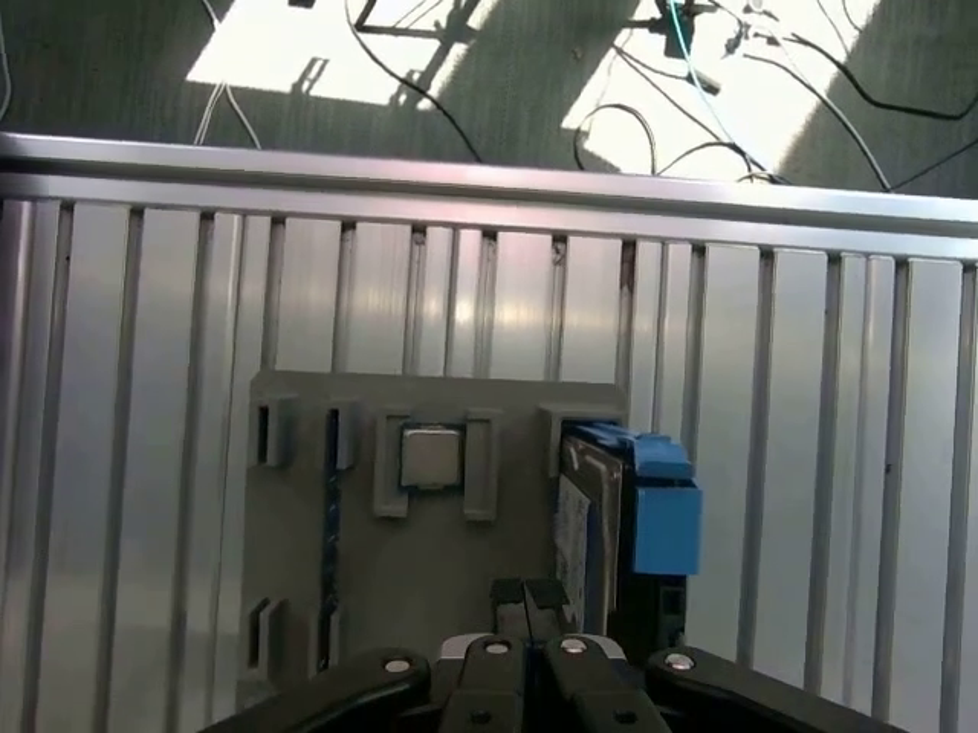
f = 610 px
<question>Could a parallel gripper set to 2cm close around the small square silver chip located at column 431, row 454?</question>
<answer>no</answer>
<question>What's nearer the camera in this picture, the disk located at column 601, row 513 or the holder located at column 306, row 588?</question>
<answer>the disk</answer>
<question>What's the range from the camera to the small square silver chip located at column 431, row 454? Measure in cm.</question>
<answer>approx. 32.2cm</answer>
<question>The small square silver chip located at column 431, row 454 and the holder located at column 306, row 588: distance? Measure in cm.</question>
<answer>approx. 10.1cm</answer>
